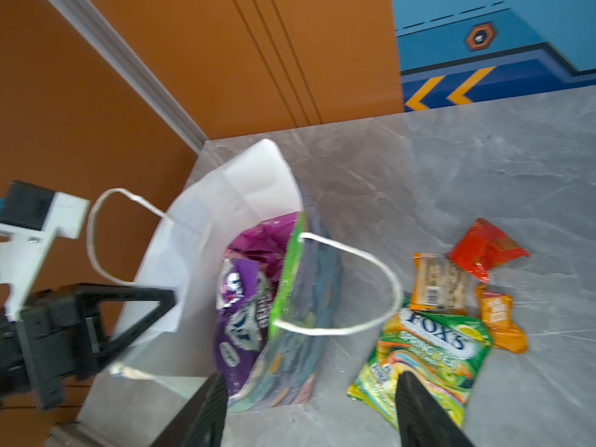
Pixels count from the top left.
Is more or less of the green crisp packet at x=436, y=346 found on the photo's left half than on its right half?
less
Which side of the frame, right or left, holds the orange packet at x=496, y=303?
right
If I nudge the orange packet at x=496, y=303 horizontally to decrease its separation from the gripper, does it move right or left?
left
